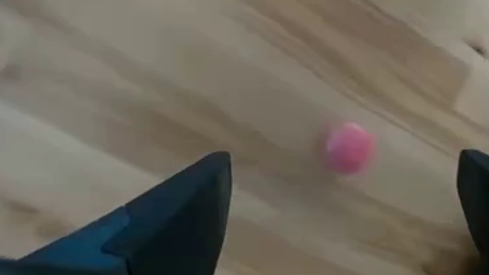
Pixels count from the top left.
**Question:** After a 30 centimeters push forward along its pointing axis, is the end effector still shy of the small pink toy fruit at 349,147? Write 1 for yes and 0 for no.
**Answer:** 0

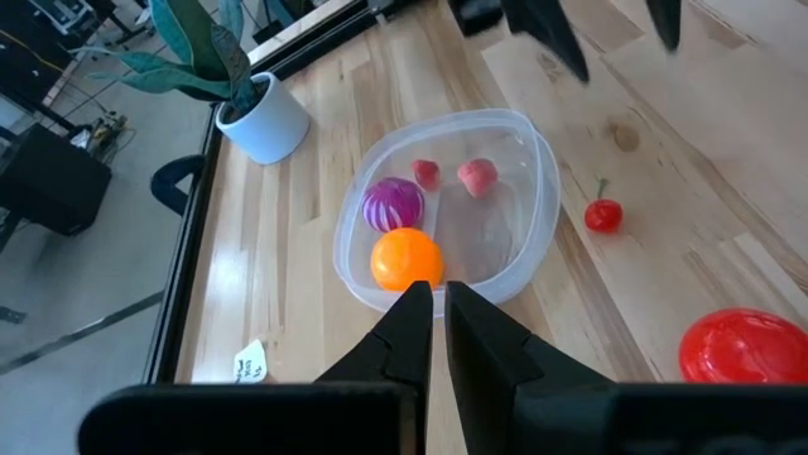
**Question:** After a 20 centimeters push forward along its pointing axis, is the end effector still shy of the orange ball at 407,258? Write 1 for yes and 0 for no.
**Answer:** 0

